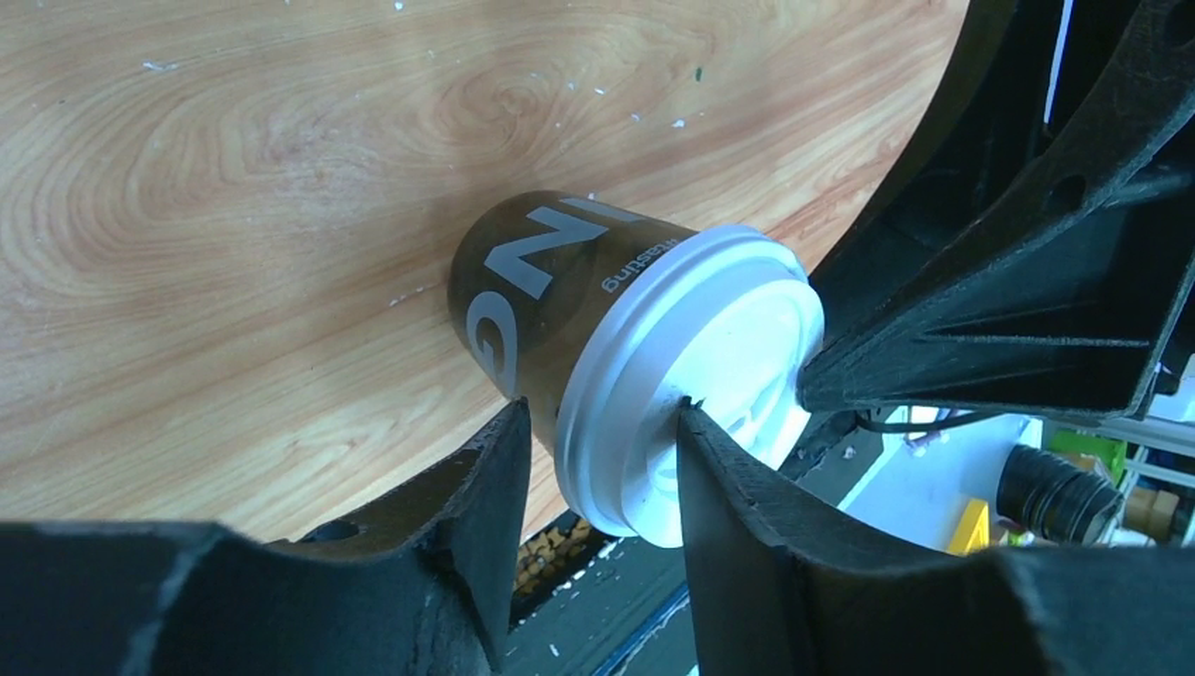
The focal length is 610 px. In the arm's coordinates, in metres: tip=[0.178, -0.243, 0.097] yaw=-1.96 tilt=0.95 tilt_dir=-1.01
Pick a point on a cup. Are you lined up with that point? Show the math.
Cup: pixel (629, 313)
Spot straight below the gripper: (602, 414)
Error right in the picture ~ 0.001 m
Error up in the picture ~ 0.025 m
Picture right, in the arm's axes = (cos(yaw), sin(yaw)) = (cos(-1.96), sin(-1.96)) = (-0.379, -0.925)
Picture up, in the arm's axes = (-sin(yaw), cos(yaw)) = (0.925, -0.379)
Move = error right * picture right + error up * picture up = 0.001 * (-0.379, -0.925) + 0.025 * (0.925, -0.379) = (0.023, -0.010) m
Target = tip + move = (0.178, -0.243) + (0.023, -0.010) = (0.201, -0.253) m
Distance to move = sqrt(0.023**2 + (-0.010)**2) = 0.025 m
Lined up (within 0.02 m)? 0.025 >= 0.02, so no
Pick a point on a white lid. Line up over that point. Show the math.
White lid: pixel (708, 334)
Spot straight below the gripper: (602, 414)
Error right in the picture ~ 0.016 m
Error up in the picture ~ 0.021 m
Picture right, in the arm's axes = (cos(yaw), sin(yaw)) = (cos(-1.96), sin(-1.96)) = (-0.379, -0.925)
Picture up, in the arm's axes = (-sin(yaw), cos(yaw)) = (0.925, -0.379)
Move = error right * picture right + error up * picture up = 0.016 * (-0.379, -0.925) + 0.021 * (0.925, -0.379) = (0.013, -0.023) m
Target = tip + move = (0.178, -0.243) + (0.013, -0.023) = (0.191, -0.266) m
Distance to move = sqrt(0.013**2 + (-0.023)**2) = 0.026 m
Lined up before the move (within 0.02 m)? 0.026 >= 0.02, so no
